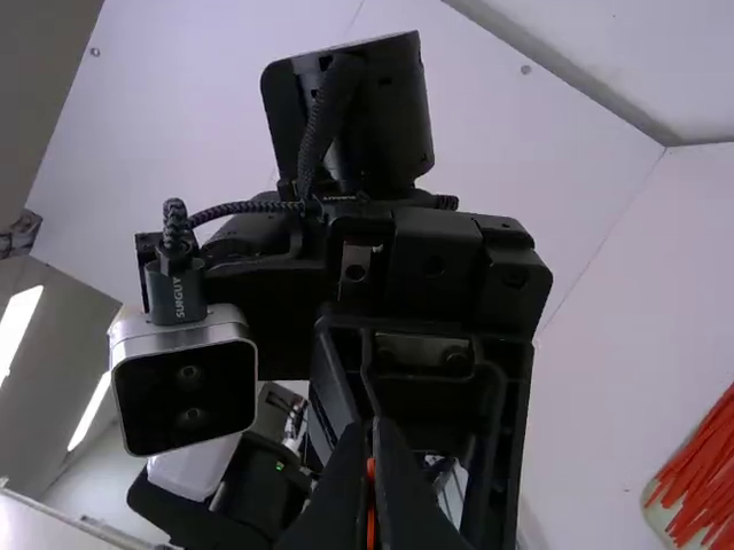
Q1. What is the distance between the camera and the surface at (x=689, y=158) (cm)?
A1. Approx. 74.8 cm

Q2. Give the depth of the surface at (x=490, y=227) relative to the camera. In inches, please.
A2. Approx. 5.4 in

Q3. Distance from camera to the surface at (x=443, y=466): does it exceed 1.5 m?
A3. No

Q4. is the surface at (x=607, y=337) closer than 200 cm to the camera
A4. Yes

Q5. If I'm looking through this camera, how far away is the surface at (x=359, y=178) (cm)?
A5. Approx. 19.7 cm

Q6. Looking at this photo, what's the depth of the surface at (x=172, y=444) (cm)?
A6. Approx. 14.8 cm

